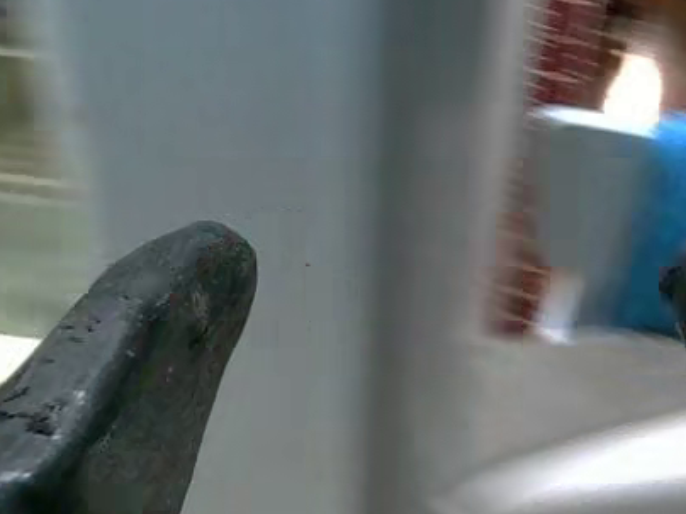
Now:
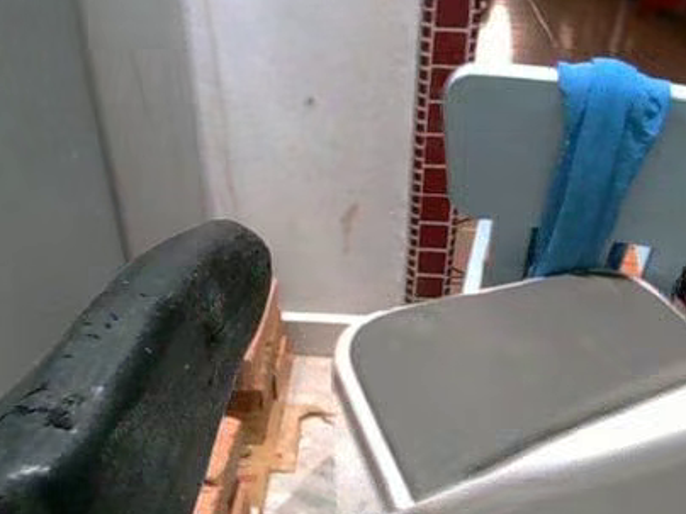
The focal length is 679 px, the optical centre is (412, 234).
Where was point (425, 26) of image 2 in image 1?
[528, 70]
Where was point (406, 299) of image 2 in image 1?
[493, 339]
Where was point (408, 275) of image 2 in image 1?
[496, 316]
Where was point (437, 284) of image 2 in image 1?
[524, 328]
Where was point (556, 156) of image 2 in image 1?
[642, 212]
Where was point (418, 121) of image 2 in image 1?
[520, 164]
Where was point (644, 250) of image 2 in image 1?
out of view
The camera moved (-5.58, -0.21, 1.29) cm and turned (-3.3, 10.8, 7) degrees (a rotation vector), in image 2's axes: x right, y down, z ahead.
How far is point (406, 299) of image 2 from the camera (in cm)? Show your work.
In image 1: (493, 339)
Lens distortion: small
With the camera's turn undone = (493, 339) rotated by (3.3, -10.8, -7) degrees = (374, 296)
Disparity in x = 374 - 406 = -32 px
Pixels from centre = 374 - 412 = -38 px
Depth = (focal length * move right - pixels from centre * move ahead) / disparity = (679 * (-5.58) - (-38) * 1.29) / (-32) = (-3788.82 - (-49.02)) / (-32) = -3739.8 / (-32) = 116.9 cm
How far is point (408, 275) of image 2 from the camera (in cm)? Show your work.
In image 1: (496, 316)
Lens distortion: small
With the camera's turn undone = (496, 316) rotated by (3.3, -10.8, -7) degrees = (375, 273)
Disparity in x = 375 - 408 = -33 px
Pixels from centre = 375 - 412 = -37 px
Depth = (focal length * move right - pixels from centre * move ahead) / disparity = (679 * (-5.58) - (-37) * 1.29) / (-33) = (-3788.82 - (-47.73)) / (-33) = -3741.09 / (-33) = 113.4 cm
